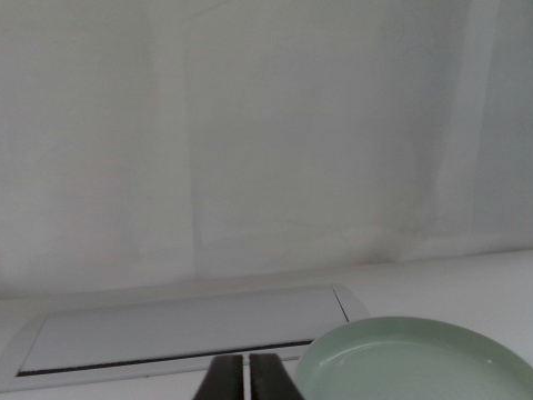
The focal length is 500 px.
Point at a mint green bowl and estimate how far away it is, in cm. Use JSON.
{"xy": [420, 361], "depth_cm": 43.6}
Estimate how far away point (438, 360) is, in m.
0.436
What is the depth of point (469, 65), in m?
0.533
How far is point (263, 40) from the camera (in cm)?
49.4
